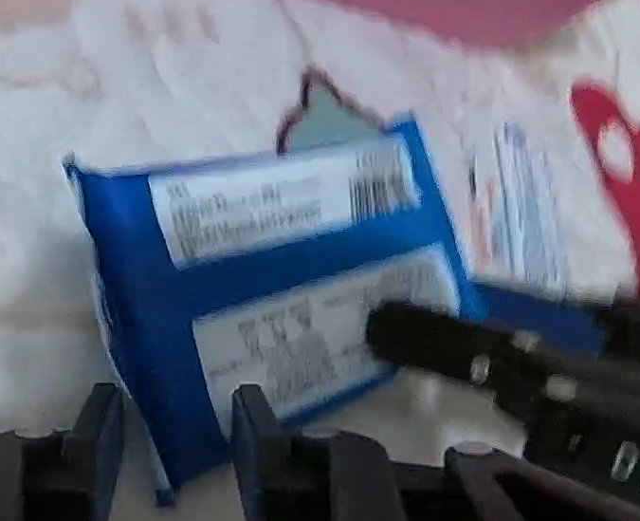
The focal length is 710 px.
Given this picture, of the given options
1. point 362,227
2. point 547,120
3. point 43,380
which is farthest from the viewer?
point 547,120

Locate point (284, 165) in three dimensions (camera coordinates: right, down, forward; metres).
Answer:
(-0.010, -0.027, 0.198)

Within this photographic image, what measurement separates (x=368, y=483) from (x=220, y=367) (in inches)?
3.41

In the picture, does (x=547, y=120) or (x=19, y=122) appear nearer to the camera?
(x=19, y=122)

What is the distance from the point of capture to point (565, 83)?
0.37 m

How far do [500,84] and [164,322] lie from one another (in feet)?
0.73

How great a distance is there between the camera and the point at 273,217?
0.626 ft

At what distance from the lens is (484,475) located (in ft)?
0.31

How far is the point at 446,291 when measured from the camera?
0.23m

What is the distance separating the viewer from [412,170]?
0.752 feet

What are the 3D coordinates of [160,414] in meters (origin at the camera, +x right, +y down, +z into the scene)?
(-0.037, 0.036, 0.160)

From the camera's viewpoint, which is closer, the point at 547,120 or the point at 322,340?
the point at 322,340

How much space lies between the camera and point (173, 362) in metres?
0.16

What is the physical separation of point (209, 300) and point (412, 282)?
0.233ft

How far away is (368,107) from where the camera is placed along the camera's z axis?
25.5 cm

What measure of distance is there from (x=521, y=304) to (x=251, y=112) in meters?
0.11

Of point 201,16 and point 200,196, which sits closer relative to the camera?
point 200,196

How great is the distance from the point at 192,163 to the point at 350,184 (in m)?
0.05

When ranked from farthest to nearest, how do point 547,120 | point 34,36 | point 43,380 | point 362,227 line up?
point 547,120 > point 362,227 > point 34,36 > point 43,380

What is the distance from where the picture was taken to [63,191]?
0.17 metres

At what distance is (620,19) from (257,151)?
1.188 feet

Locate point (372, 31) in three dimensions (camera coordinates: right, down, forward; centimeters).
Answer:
(2.3, -8.9, 26.9)

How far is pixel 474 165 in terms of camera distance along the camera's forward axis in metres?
0.29
